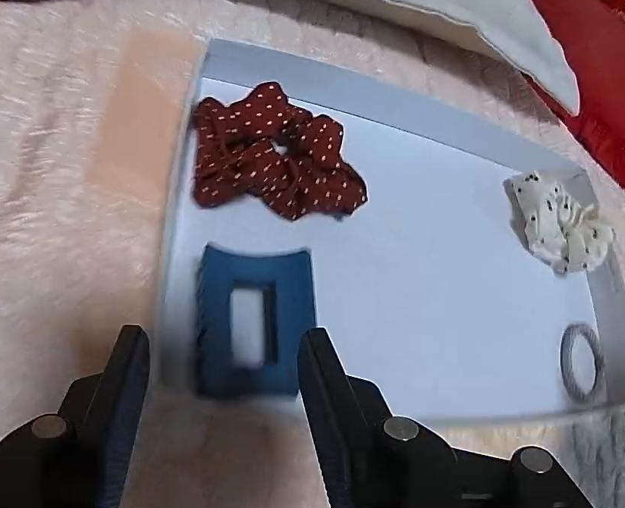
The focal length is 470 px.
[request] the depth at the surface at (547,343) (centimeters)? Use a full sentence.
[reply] The surface at (547,343) has a depth from the camera of 29.1 cm.
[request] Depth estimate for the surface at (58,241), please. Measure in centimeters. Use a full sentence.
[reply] Seen from the camera, the surface at (58,241) lies at a depth of 19.4 cm.
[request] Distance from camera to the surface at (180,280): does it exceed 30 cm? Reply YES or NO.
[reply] NO
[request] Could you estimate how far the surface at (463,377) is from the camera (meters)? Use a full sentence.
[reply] The surface at (463,377) has a depth from the camera of 0.251 m.
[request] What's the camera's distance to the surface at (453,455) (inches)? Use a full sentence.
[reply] The surface at (453,455) is at a depth of 3.0 in.
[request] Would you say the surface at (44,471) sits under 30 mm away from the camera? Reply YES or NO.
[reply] NO
